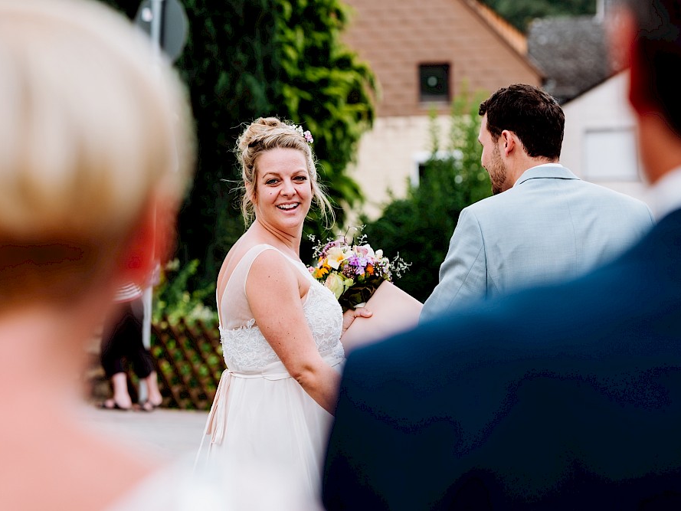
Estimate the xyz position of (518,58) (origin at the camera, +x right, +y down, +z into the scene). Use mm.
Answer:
(5197, -5757, 27798)

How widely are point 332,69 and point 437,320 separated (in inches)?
616

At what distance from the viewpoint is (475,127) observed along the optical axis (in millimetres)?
19164

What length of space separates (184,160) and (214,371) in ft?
32.4

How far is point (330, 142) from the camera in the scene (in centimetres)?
1584

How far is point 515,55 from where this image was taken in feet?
90.9

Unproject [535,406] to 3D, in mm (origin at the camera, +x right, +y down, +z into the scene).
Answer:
(202, 157, 989)

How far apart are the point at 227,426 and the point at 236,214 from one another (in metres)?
10.7

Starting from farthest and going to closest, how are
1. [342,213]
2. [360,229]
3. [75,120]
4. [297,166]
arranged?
[342,213] → [360,229] → [297,166] → [75,120]

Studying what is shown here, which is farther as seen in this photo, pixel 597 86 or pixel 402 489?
pixel 597 86

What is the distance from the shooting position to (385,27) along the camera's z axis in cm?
2782

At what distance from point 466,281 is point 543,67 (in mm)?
32772

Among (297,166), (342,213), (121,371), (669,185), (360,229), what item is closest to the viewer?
(669,185)

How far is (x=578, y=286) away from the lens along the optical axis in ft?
3.43

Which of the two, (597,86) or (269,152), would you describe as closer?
(269,152)

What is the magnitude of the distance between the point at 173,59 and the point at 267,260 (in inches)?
278

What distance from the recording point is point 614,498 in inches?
39.0

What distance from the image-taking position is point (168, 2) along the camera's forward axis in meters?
9.70

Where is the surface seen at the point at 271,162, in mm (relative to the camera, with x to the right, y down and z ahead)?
(-277, -373, 3827)

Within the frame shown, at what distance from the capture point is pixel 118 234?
962 millimetres

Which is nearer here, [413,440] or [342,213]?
[413,440]

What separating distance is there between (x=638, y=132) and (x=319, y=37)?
50.5 ft

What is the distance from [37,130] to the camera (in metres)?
0.89
